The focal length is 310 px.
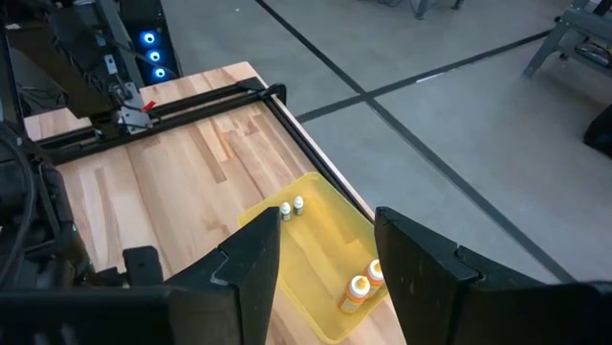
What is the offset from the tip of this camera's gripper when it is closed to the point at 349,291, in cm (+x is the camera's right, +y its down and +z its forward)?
(5.7, 16.0, 34.6)

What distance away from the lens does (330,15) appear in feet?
10.197

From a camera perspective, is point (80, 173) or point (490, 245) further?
point (490, 245)

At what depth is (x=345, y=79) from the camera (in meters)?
2.428

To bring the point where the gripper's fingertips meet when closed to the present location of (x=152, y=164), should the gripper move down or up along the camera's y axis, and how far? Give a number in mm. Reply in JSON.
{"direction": "up", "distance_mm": 30}

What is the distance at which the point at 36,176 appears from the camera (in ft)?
0.845

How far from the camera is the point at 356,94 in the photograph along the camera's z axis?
231.2 centimetres

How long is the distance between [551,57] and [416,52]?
1.309 m

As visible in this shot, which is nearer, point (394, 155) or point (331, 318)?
point (331, 318)

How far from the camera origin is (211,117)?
782 millimetres

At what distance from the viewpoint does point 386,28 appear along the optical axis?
9.883 ft

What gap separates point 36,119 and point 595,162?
2.891 m

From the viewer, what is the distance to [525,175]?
6.313ft

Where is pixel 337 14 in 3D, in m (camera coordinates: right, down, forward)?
(0.339, -1.562, 3.134)

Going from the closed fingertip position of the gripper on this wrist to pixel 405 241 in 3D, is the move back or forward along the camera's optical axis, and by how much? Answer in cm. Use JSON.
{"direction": "back", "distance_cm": 2.2}

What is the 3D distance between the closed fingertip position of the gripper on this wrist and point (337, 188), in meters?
0.551

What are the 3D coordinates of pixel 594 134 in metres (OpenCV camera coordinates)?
(2.022, -0.242, 2.141)

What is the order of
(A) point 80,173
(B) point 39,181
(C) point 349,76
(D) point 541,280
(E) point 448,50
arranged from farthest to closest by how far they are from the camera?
(E) point 448,50 > (C) point 349,76 > (D) point 541,280 > (A) point 80,173 > (B) point 39,181

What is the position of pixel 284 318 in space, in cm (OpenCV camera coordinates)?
(-3.1, 23.9, 49.9)

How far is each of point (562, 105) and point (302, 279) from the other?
286.3 cm

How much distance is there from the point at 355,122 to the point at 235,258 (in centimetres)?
210.9

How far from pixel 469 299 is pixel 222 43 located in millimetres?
2876

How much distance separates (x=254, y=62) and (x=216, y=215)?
211.1 centimetres

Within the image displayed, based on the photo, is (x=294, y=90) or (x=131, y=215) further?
(x=294, y=90)

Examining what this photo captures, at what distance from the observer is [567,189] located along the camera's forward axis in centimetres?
188.4

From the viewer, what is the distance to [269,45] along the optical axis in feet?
8.751

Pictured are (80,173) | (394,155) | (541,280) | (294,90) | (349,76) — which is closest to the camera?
(80,173)
